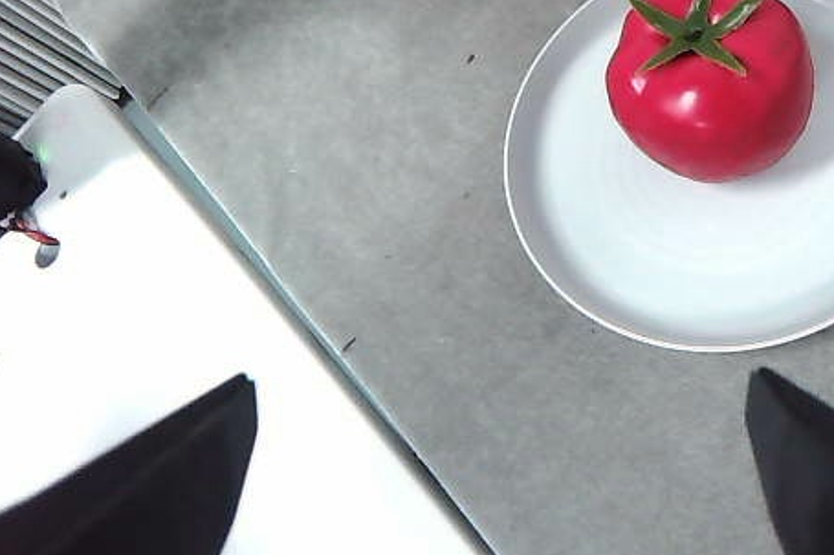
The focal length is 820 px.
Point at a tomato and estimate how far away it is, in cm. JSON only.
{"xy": [710, 74], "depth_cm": 30.1}
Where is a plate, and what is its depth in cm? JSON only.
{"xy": [746, 264], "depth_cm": 33.6}
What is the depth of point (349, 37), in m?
0.469
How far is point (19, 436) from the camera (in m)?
0.455
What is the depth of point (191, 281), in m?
0.448
